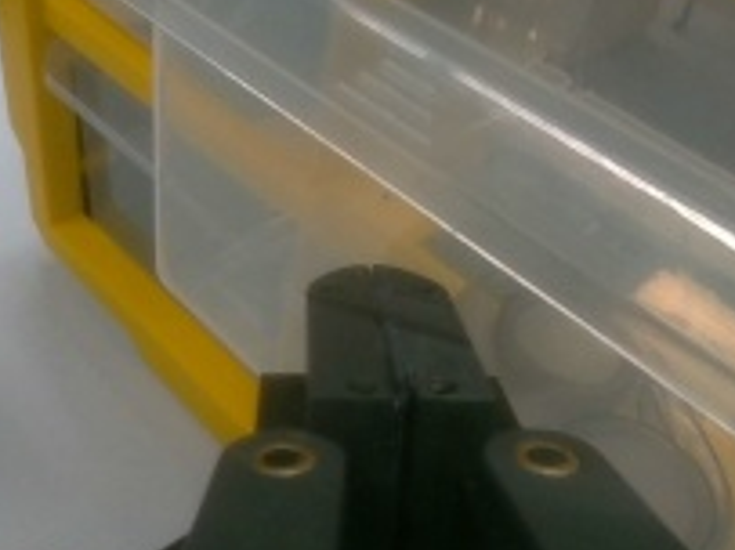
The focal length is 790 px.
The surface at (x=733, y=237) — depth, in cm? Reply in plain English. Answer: Along the camera's viewing axis, the surface at (x=733, y=237) is 7.4 cm out.
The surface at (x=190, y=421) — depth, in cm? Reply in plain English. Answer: Along the camera's viewing axis, the surface at (x=190, y=421) is 27.7 cm out.
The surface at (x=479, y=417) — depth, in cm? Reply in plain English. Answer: Along the camera's viewing axis, the surface at (x=479, y=417) is 8.5 cm out.
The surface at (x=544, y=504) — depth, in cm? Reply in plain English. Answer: Along the camera's viewing axis, the surface at (x=544, y=504) is 7.0 cm out.
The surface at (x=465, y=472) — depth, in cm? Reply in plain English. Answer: Along the camera's viewing axis, the surface at (x=465, y=472) is 8.1 cm out.
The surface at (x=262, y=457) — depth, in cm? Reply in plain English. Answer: Along the camera's viewing axis, the surface at (x=262, y=457) is 7.2 cm out.
